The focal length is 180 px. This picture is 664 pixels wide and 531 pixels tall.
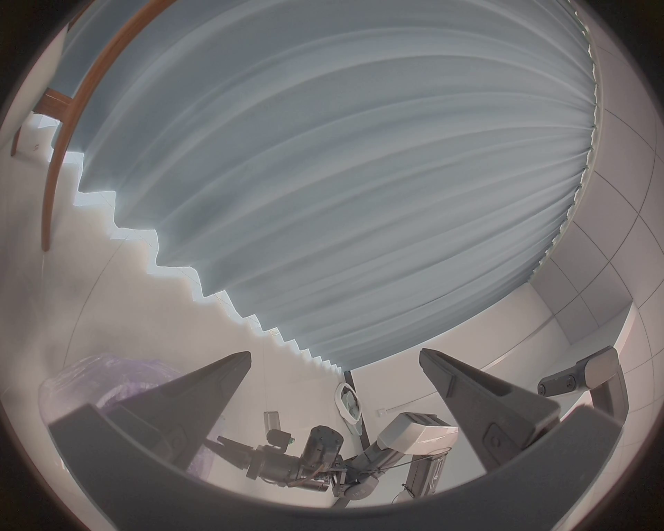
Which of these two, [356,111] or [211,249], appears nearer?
[356,111]

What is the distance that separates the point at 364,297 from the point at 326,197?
0.509 meters

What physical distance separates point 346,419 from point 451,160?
1.968 metres

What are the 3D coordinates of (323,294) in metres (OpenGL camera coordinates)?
(-0.038, -0.129, -0.800)

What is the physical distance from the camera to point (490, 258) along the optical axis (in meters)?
0.932

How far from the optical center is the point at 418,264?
787 mm

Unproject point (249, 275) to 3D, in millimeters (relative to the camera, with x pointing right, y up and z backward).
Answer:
(-277, -32, -575)

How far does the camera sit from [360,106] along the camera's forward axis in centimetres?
34.6

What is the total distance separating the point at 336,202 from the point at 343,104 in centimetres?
27.4

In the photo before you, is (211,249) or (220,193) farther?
(211,249)

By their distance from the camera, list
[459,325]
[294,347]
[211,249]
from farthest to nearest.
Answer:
1. [459,325]
2. [294,347]
3. [211,249]

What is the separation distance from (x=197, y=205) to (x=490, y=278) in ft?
5.784

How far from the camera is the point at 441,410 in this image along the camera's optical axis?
139.1 cm

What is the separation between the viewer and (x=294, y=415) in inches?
31.72

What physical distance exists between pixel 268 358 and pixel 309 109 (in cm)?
104.1

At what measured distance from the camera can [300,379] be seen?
104.9 cm

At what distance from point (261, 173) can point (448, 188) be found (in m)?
0.576

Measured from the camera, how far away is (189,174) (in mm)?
334

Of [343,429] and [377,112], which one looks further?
[343,429]

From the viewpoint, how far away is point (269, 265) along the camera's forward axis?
0.567 meters

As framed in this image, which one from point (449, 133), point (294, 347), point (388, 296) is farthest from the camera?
point (294, 347)

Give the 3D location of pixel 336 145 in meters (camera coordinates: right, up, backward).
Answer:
(0.012, 0.287, -0.378)

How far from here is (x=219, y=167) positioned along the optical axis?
37.3 centimetres
